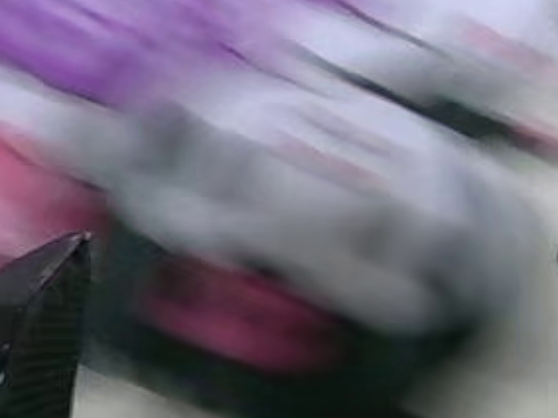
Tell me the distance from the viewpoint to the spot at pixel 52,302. 0.09 m
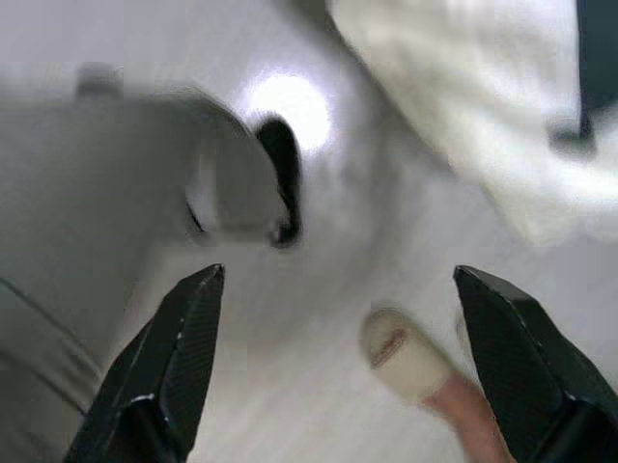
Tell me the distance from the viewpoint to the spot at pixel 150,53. 0.53 m
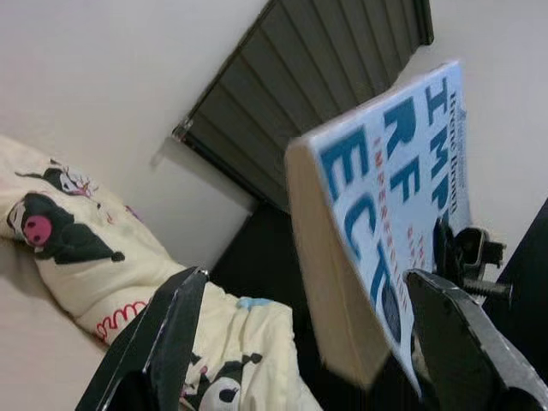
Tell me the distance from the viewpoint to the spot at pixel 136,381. 0.07 m
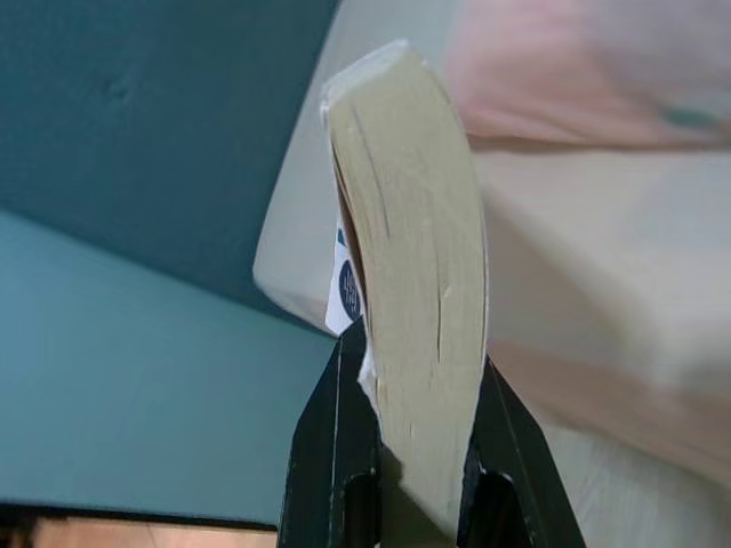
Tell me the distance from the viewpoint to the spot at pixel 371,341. 0.07 m
